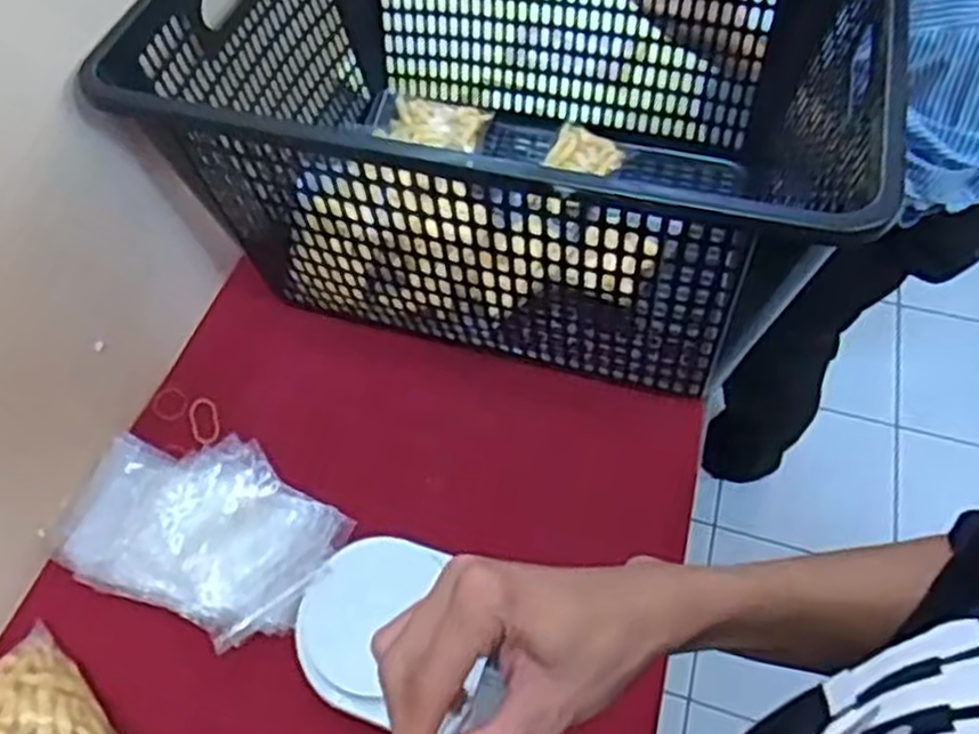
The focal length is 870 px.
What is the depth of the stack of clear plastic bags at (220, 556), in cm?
71.7
